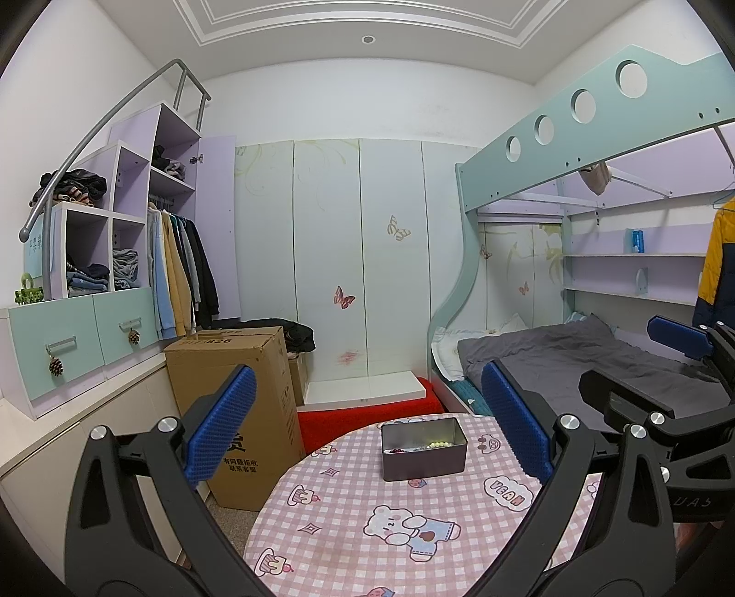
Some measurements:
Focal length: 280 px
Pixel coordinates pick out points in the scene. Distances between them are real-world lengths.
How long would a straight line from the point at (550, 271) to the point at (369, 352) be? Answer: 1.4 m.
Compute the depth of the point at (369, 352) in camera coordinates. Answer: 1.7 m.
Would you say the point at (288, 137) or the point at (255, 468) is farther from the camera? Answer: The point at (288, 137).
